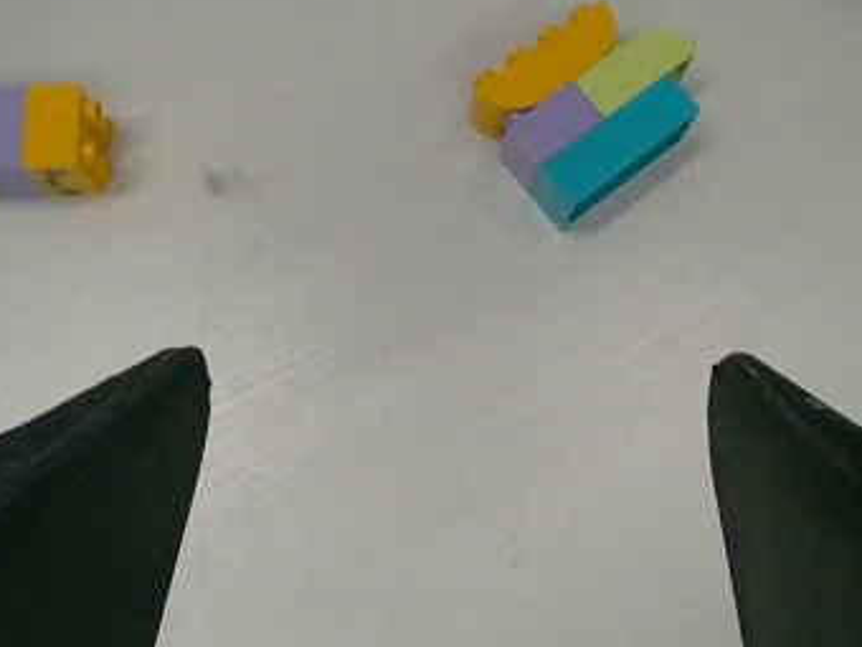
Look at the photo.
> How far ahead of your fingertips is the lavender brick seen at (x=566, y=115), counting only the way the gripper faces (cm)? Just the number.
18.9
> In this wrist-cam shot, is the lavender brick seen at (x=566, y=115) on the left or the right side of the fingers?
right
